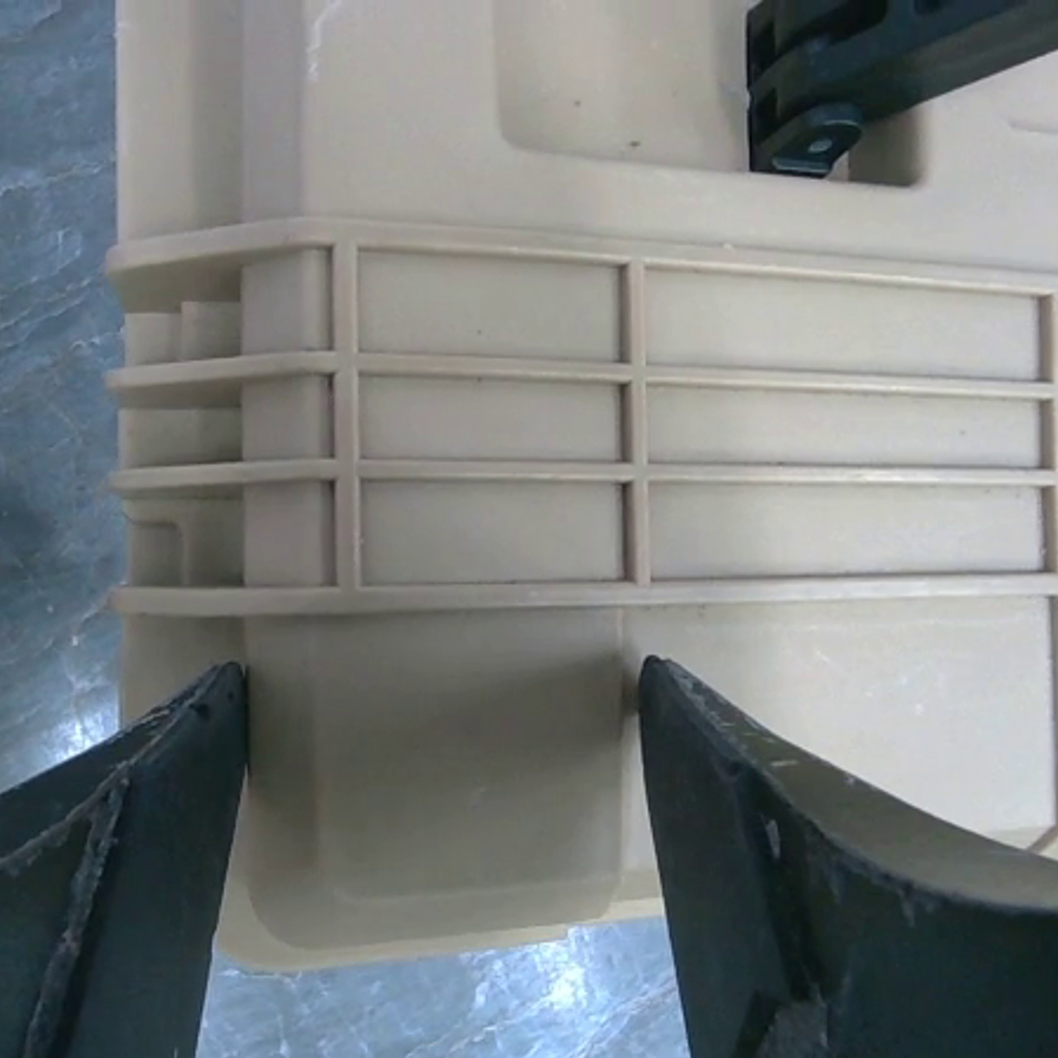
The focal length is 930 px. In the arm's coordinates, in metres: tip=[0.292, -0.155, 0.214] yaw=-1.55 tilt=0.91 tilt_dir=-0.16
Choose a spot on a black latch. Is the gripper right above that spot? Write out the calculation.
Black latch: pixel (832, 64)
Spot straight below the gripper: (444, 690)
Gap right in the picture ≈ 0.064 m
Gap up in the picture ≈ 0.106 m
Picture right, in the arm's axes = (cos(yaw), sin(yaw)) = (cos(-1.55), sin(-1.55)) = (0.021, -1.000)
Picture up, in the arm's axes = (-sin(yaw), cos(yaw)) = (1.000, 0.021)
Move = gap right × picture right + gap up × picture up = 0.064 × (0.021, -1.000) + 0.106 × (1.000, 0.021) = (0.107, -0.062) m
New position = tip + move = (0.292, -0.155) + (0.107, -0.062) = (0.399, -0.217) m
Distance to move = √(0.107² + (-0.062)²) = 0.124 m
Lined up (within 0.02 m)? 0.124 ≥ 0.02, so no
